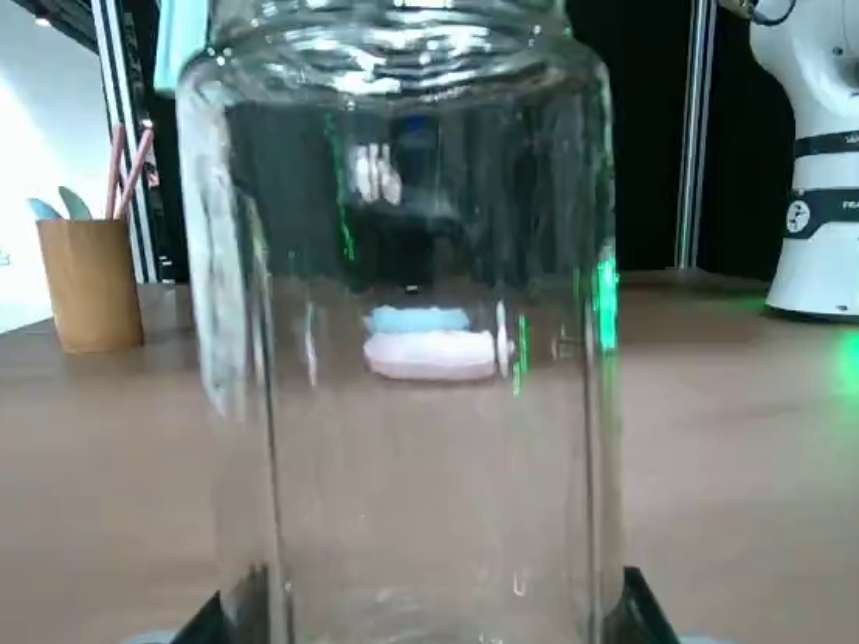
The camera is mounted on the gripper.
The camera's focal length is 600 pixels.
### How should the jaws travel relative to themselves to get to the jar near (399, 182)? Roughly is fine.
Left by 0 cm, up by 9 cm, back by 4 cm.

